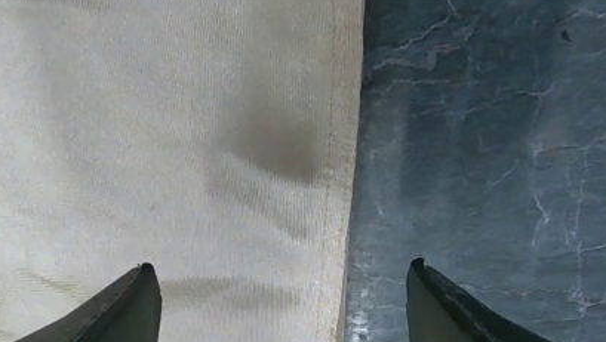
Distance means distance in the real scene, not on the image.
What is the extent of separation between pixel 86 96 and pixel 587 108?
11.7cm

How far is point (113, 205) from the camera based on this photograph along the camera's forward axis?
17.3 cm

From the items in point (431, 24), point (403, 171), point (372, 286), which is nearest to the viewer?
point (431, 24)

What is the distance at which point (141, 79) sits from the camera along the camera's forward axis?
0.494 feet

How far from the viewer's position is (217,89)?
151 millimetres

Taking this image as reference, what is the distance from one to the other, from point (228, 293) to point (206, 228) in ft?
0.082

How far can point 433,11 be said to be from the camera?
137 mm

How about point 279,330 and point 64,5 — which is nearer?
point 64,5

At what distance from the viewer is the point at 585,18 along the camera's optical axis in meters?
0.137

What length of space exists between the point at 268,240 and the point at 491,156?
0.206ft

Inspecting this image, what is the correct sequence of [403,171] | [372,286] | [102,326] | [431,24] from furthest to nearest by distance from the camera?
1. [372,286]
2. [403,171]
3. [431,24]
4. [102,326]

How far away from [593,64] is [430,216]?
54 mm

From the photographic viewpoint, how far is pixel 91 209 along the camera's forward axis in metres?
0.174

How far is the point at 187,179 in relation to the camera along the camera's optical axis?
16.7cm

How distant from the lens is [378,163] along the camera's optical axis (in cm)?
16.1

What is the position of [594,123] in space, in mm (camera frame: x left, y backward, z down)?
(-68, -151, -11)

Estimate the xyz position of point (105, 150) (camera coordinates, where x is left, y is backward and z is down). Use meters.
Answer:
(0.050, -0.163, -0.005)

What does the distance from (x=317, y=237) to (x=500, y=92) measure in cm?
6.1

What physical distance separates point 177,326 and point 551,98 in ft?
0.418

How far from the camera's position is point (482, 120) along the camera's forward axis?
0.151 meters

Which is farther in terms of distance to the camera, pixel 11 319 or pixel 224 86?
pixel 11 319

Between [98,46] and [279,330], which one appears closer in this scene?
[98,46]

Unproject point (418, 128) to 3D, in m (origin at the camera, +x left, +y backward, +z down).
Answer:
(-0.027, -0.154, -0.010)
